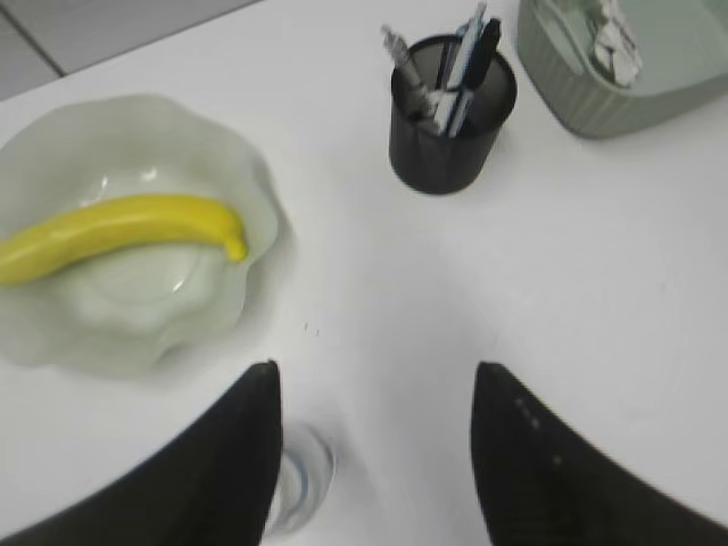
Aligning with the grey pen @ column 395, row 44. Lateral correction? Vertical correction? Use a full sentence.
To aim the arm at the grey pen @ column 395, row 44, jog it 1.4 centimeters to the right and 7.1 centimeters up.
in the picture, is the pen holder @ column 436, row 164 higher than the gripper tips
Yes.
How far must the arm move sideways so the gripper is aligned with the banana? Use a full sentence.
Centering the tool tip on the banana calls for a sideways translation of 18.6 centimeters to the left.
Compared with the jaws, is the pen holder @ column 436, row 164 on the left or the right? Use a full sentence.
Relative to the end effector, the pen holder falls on the right.
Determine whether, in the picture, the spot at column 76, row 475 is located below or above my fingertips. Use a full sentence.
In the picture, the spot at column 76, row 475 is below the fingertips.
